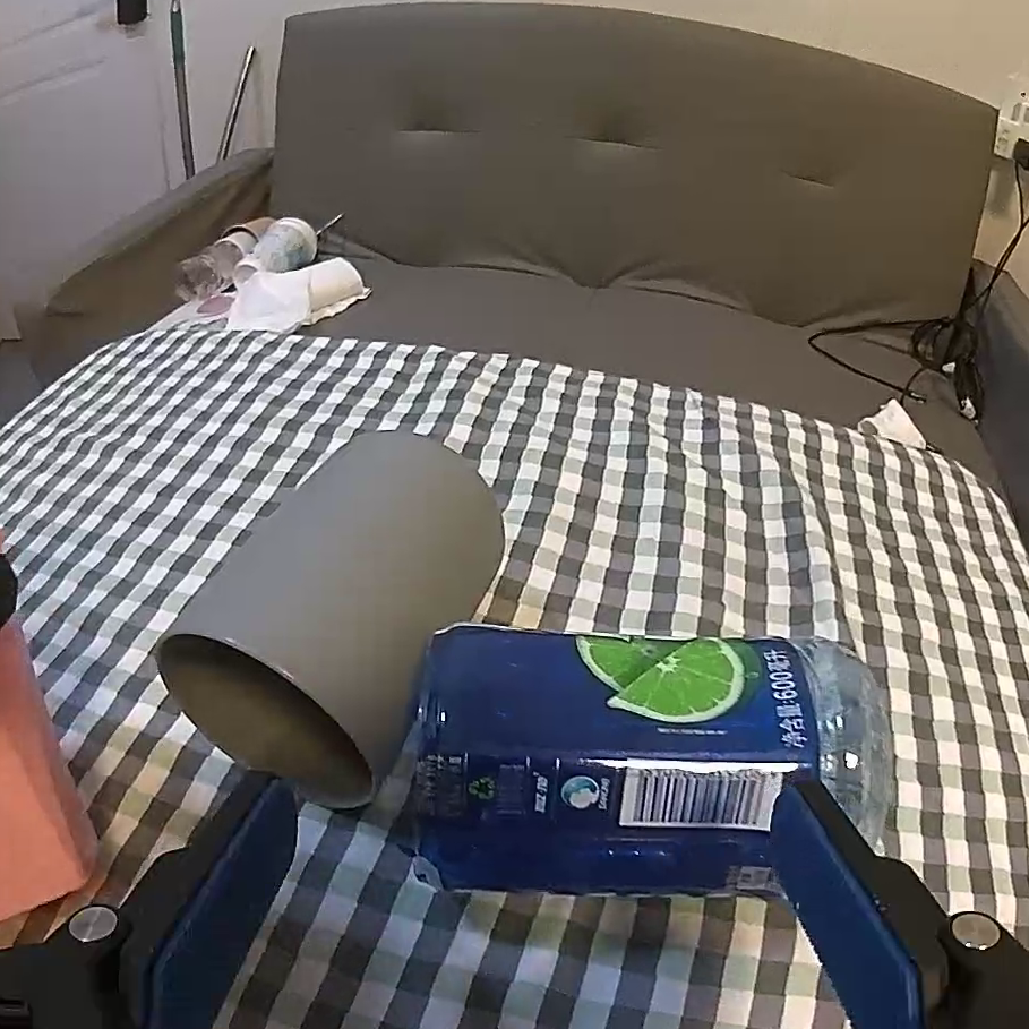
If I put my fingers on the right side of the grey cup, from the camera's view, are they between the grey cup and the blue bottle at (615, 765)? Yes
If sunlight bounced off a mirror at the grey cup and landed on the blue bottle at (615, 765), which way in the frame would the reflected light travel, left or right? Right
